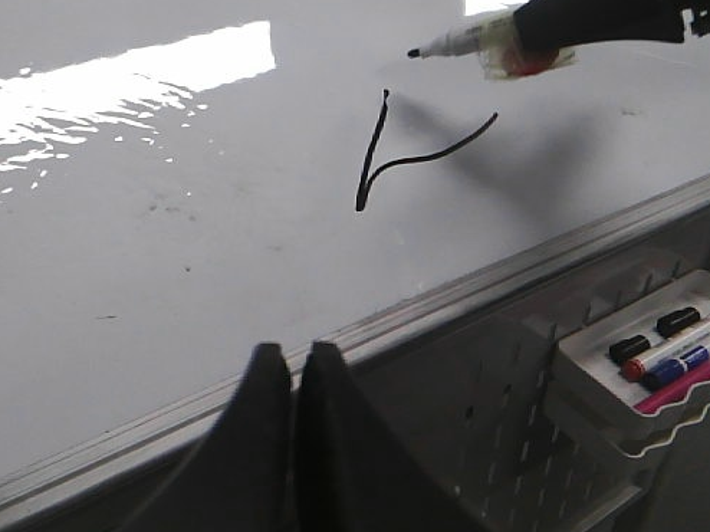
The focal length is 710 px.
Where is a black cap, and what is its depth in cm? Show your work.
Pixel: (631, 347)
Edge pixels: (611, 358), (644, 338)
Apparent size = sqrt((644 - 611)**2 + (358 - 338)**2) = 39 px
Physical size ~ 3.3 cm
Depth = focal length * physical size / apparent size = 710 * 3.3 / 39 = 60.1 cm
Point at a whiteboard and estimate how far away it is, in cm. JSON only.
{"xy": [111, 84], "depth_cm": 34.3}
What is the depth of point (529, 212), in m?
0.42
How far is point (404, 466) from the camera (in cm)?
7.7
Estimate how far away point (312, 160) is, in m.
0.37
